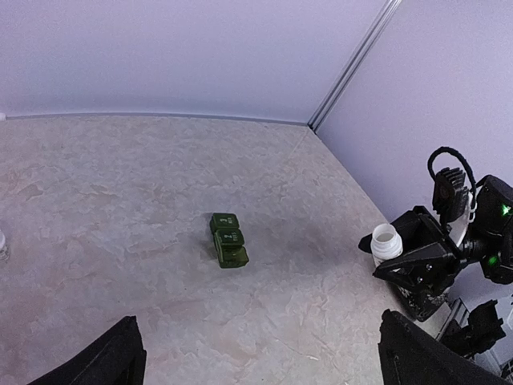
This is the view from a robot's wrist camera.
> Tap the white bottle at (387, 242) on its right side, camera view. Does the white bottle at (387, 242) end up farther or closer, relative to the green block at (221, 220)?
closer
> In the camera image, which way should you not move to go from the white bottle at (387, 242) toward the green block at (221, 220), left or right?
right
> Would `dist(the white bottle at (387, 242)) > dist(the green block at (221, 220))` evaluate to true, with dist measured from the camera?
no
